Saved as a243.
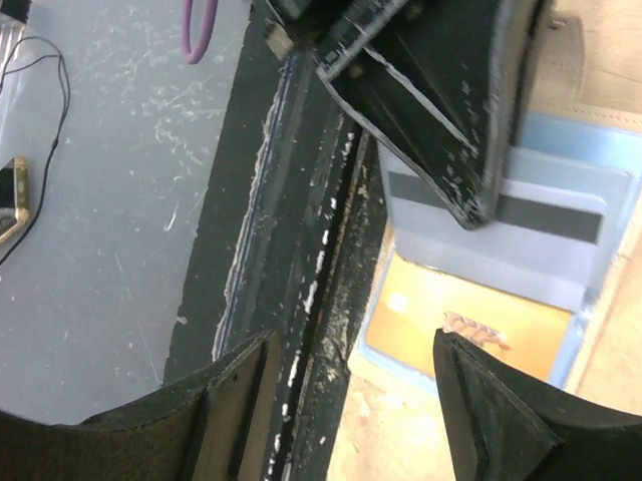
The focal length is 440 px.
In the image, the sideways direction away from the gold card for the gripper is left.
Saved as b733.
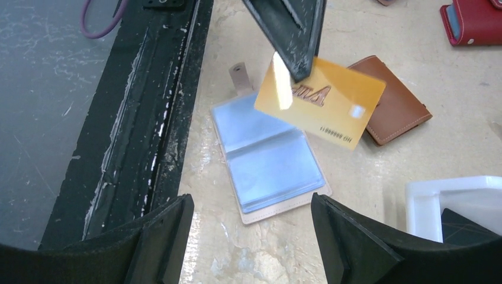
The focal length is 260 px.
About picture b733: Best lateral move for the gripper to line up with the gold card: right.
